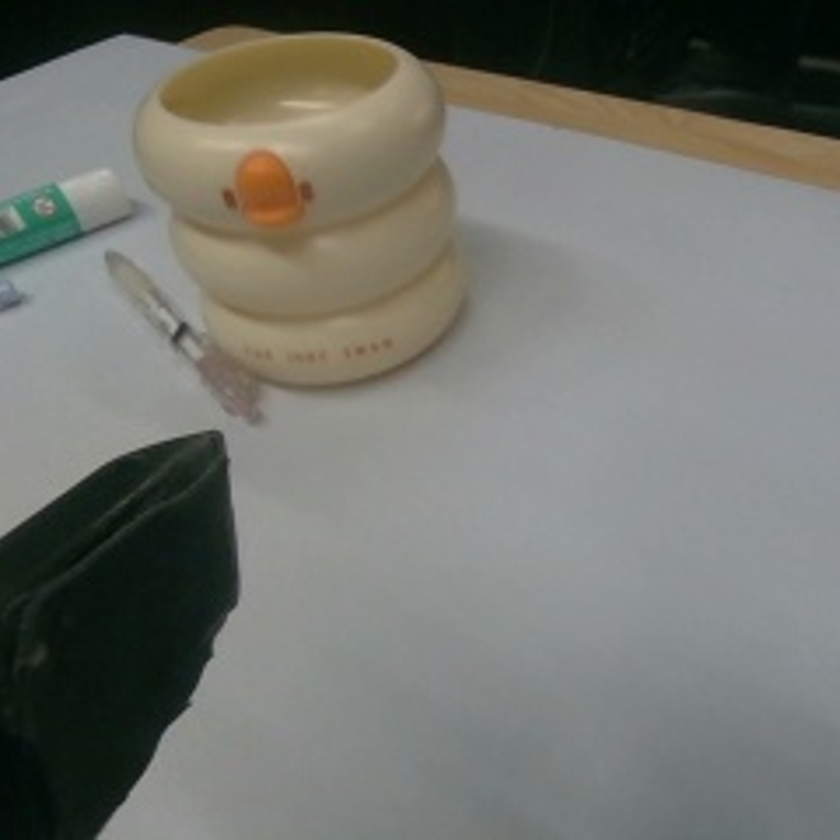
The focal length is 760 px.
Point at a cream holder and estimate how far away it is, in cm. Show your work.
Location: (288, 274)
Edge pixels: (192, 276), (453, 224)
Size in pixels = sqrt((453 - 192)**2 + (276 - 224)**2) = 266 px
True size ~ 9.1 cm
Depth = focal length * true size / size in pixels = 760 * 9.1 / 266 = 26.0 cm
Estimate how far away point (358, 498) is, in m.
0.251
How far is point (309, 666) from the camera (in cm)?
21.1
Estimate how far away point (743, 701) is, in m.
0.197
